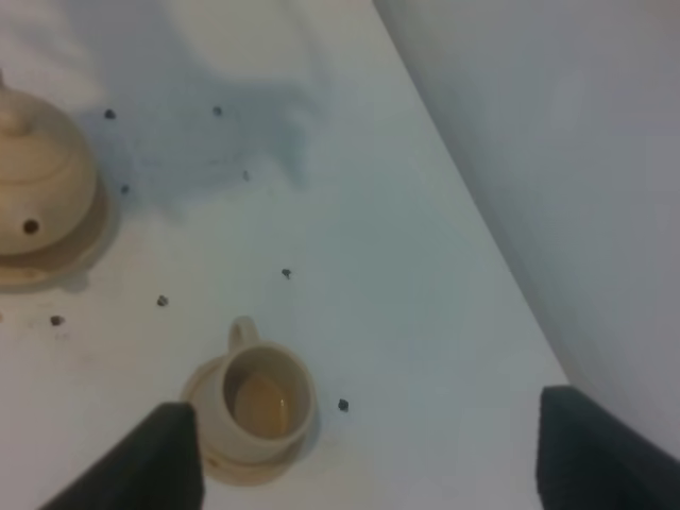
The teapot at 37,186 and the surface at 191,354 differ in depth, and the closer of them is the teapot at 37,186.
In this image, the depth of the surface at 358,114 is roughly 0.562m.
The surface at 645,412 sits 0.509m from the camera.
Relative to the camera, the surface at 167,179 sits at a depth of 0.428m.
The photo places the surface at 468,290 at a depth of 0.518m.
